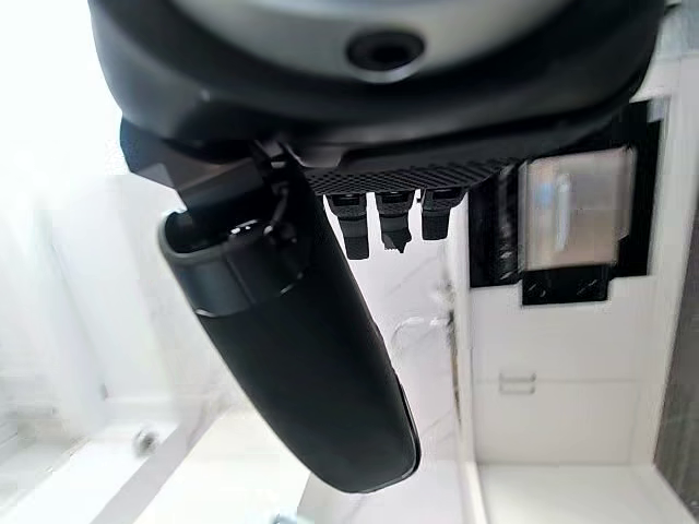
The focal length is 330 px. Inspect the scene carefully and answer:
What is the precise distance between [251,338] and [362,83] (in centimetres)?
4.9

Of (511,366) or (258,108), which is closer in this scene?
(258,108)

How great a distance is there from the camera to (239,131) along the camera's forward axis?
0.05 m

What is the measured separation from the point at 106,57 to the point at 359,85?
0.107 feet

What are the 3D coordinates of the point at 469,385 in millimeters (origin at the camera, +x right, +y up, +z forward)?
(473, -450, 1306)

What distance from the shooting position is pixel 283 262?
0.201 ft

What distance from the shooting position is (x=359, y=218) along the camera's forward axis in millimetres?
156

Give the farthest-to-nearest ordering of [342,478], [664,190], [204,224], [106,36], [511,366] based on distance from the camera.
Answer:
[511,366] > [664,190] > [342,478] > [204,224] > [106,36]

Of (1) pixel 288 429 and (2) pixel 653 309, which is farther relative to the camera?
(2) pixel 653 309

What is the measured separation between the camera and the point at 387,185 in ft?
0.31

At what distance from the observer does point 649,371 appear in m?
1.18

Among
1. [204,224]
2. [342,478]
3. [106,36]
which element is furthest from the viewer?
[342,478]

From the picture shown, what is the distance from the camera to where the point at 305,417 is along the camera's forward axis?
2.95 inches

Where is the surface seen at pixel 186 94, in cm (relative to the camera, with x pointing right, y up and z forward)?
(-2.2, 2.4, 4.5)

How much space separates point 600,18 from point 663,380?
64.28 inches

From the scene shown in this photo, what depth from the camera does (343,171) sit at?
64 mm

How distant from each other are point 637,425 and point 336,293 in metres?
1.71

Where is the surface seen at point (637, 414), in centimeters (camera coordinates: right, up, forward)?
(107.9, -53.5, 123.2)

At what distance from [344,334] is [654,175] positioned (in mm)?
1332

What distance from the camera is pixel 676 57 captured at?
0.90 metres

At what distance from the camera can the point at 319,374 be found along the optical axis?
2.76 inches

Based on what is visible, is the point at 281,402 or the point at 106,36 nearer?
the point at 106,36
